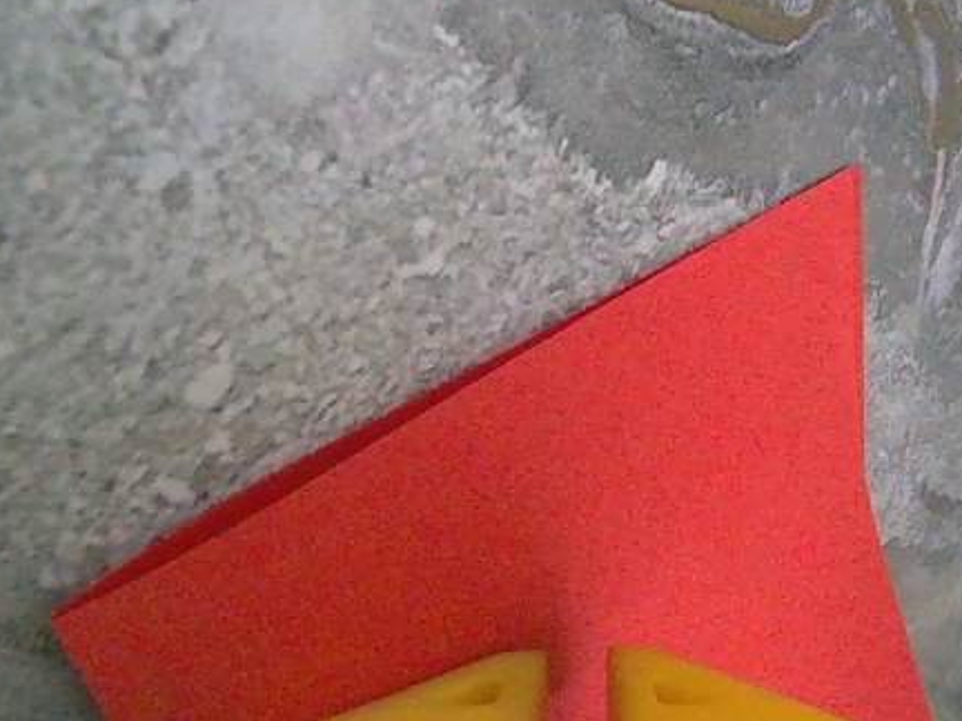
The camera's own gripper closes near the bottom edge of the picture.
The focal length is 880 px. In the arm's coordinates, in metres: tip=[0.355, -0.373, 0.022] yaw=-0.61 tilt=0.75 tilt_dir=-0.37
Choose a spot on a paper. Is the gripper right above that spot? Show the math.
Paper: at (595, 479)
Going straight down, the gripper lands at: (558, 686)
Error right in the picture ≈ 0.004 m
Error up in the picture ≈ 0.024 m
Picture right, in the arm's axes = (cos(yaw), sin(yaw)) = (cos(-0.61), sin(-0.61)) = (0.820, -0.573)
Picture up, in the arm's axes = (-sin(yaw), cos(yaw)) = (0.573, 0.820)
Move = error right · picture right + error up · picture up = 0.004 · (0.820, -0.573) + 0.024 · (0.573, 0.820) = (0.017, 0.017) m
Goal = tip + move = (0.355, -0.373) + (0.017, 0.017) = (0.372, -0.356) m
Distance to move = √(0.017² + 0.017²) = 0.024 m
Lined up (within 0.02 m)? 0.024 ≥ 0.02, so no
